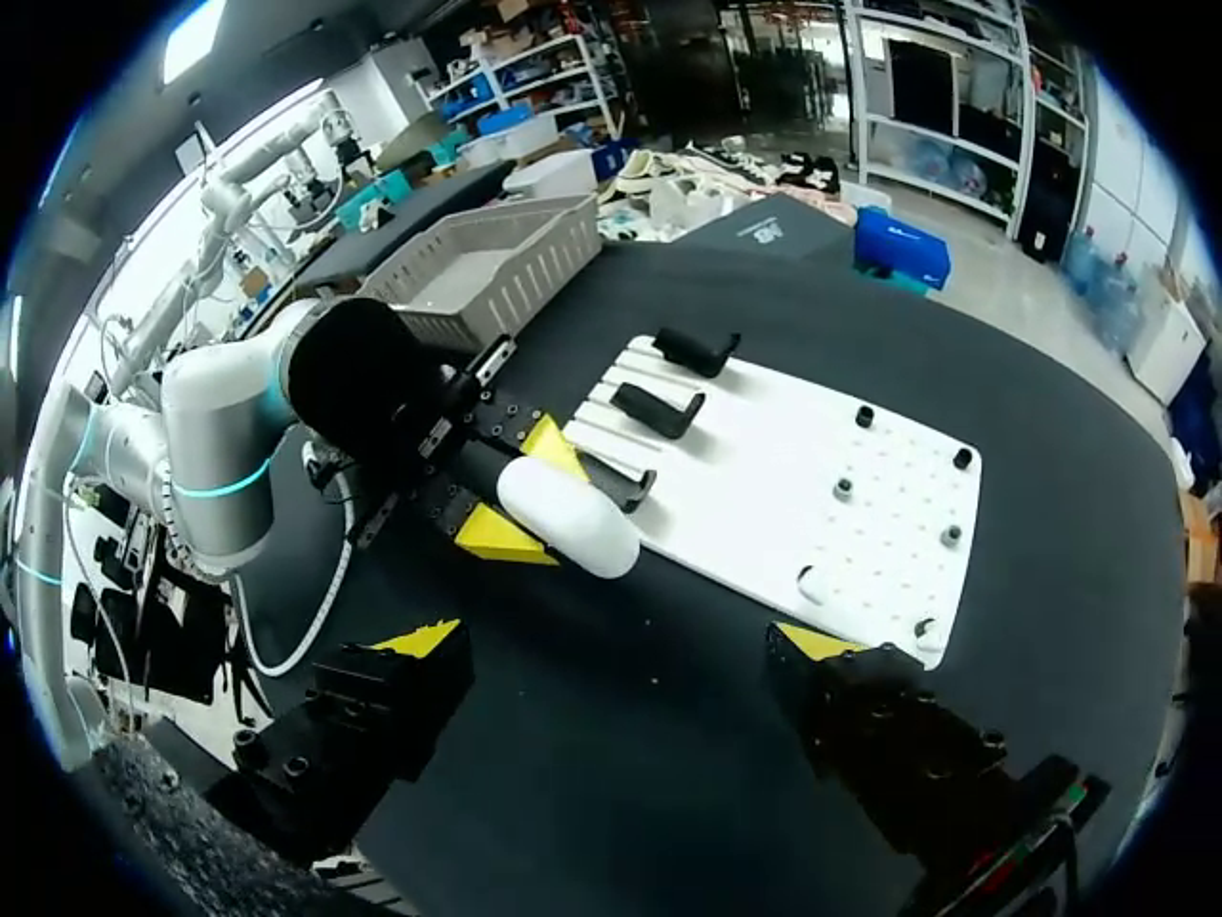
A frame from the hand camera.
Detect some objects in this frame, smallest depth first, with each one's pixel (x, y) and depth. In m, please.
- white pegboard: [778, 495]; 0.234 m
- black peg: [667, 421]; 0.257 m
- grey plastic crate: [476, 277]; 0.521 m
- blue plastic box: [883, 241]; 0.850 m
- white storage box: [571, 172]; 1.368 m

